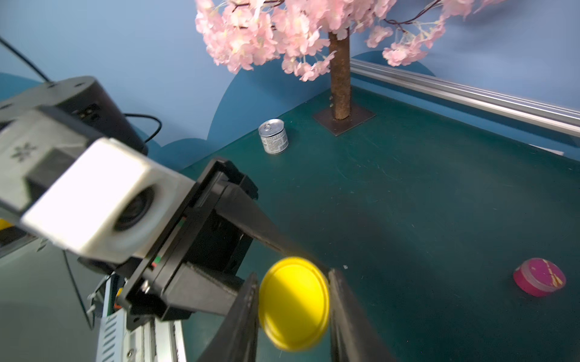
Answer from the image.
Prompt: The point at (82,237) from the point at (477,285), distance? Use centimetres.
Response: 41.8 centimetres

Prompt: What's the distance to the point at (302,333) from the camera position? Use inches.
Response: 3.3 inches

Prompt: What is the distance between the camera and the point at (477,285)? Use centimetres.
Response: 28.6 centimetres

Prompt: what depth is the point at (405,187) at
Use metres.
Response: 0.419 metres

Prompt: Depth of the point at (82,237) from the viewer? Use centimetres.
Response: 6.7 centimetres

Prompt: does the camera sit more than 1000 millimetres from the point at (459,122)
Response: No

